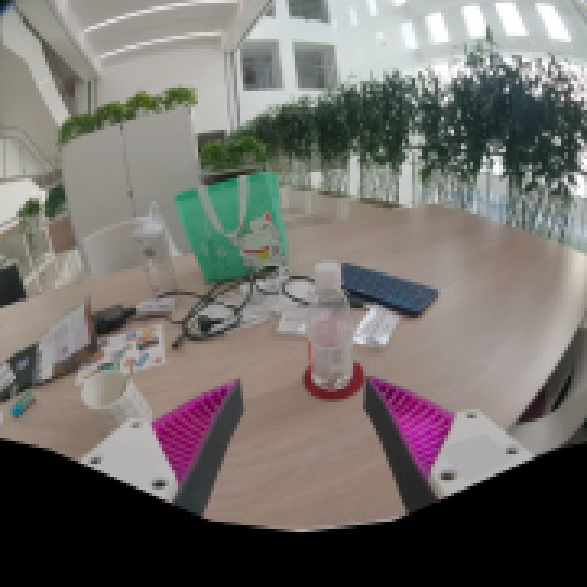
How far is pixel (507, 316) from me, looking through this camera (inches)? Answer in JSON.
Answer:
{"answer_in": 17.6}
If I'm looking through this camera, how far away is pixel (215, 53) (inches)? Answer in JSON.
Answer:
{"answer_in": 197.0}
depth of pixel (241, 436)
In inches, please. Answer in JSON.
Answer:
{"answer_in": 12.5}
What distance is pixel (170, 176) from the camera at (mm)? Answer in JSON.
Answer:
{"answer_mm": 2456}
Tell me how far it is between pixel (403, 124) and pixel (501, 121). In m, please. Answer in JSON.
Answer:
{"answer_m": 1.032}
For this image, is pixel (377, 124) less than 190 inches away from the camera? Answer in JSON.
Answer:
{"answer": true}
